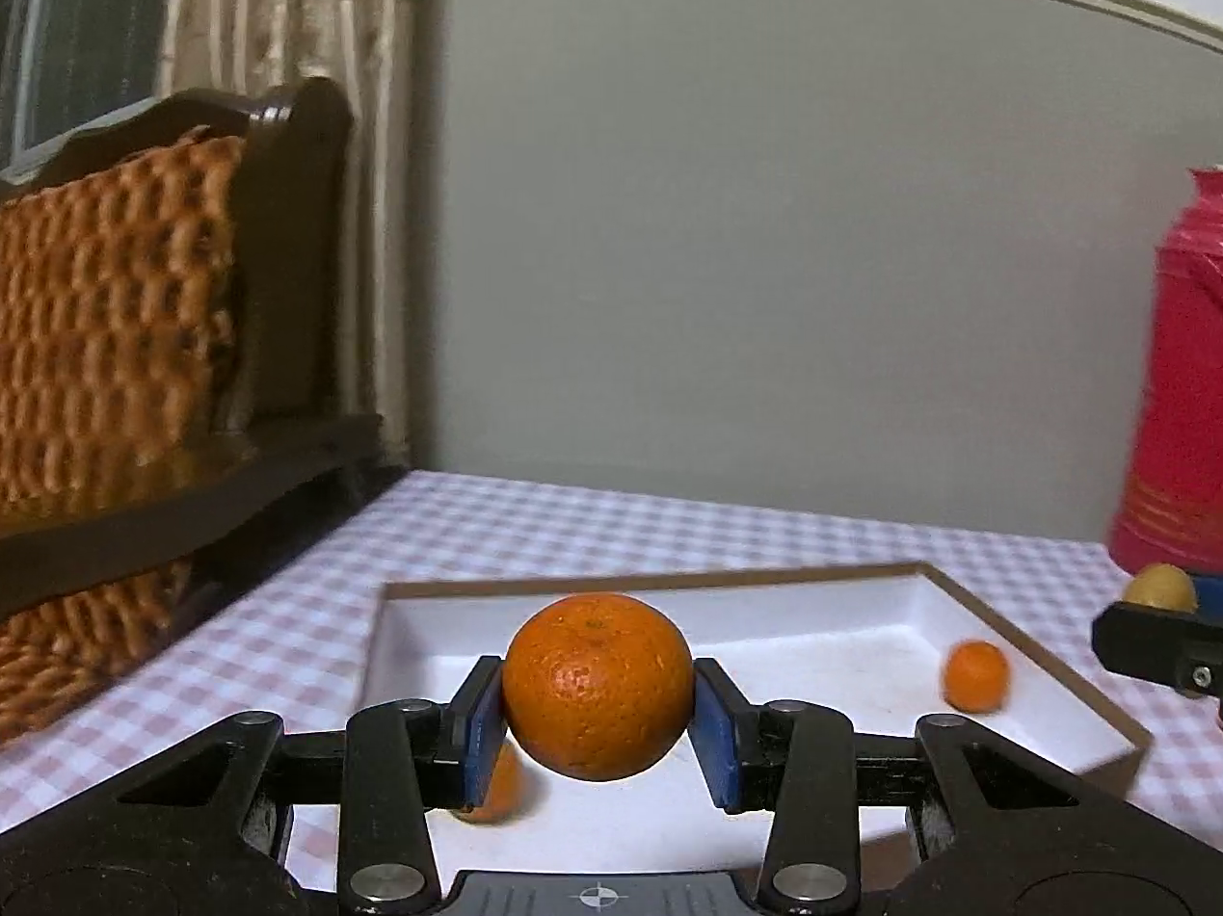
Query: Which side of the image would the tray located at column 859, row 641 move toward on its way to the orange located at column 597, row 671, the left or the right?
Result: left
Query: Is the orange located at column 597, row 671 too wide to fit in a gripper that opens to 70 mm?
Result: No.
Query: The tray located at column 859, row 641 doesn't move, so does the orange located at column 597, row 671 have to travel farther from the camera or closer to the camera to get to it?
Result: farther
